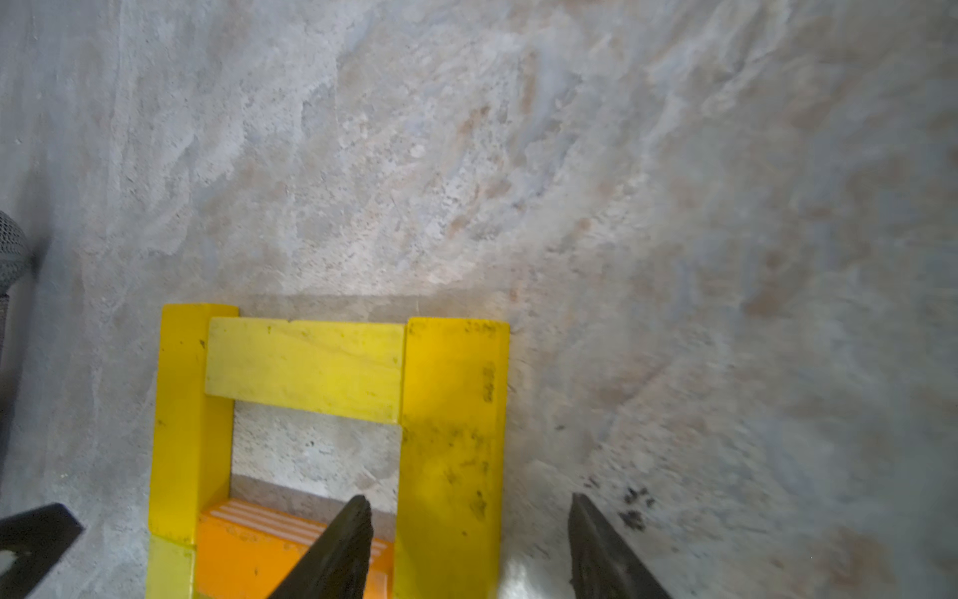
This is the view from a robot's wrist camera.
the yellow block at [452, 430] depth along approach from the gripper tips	0.5 inches
pre-approach gripper alignment for the yellow block at [452, 430]	0.2 inches to the left, then 0.6 inches up
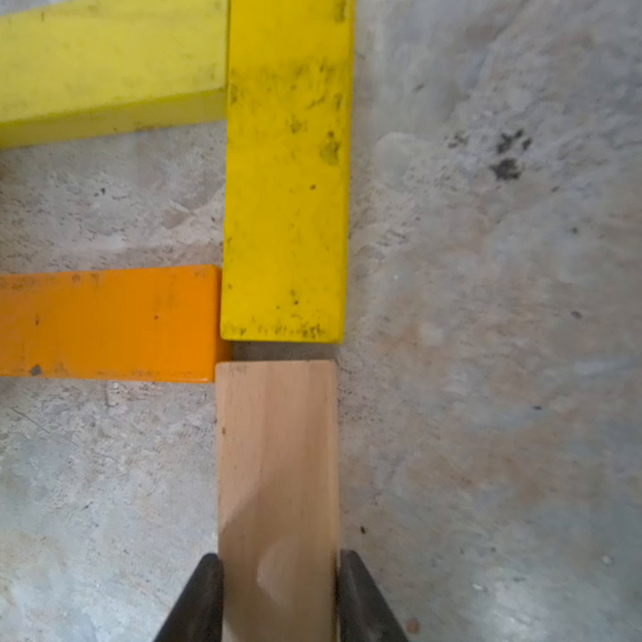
the orange block at [86, 321] depth along approach from the gripper tips	1.4 inches
pre-approach gripper alignment for the tan block at [276, 448]	0.0 inches to the left, then 1.0 inches up
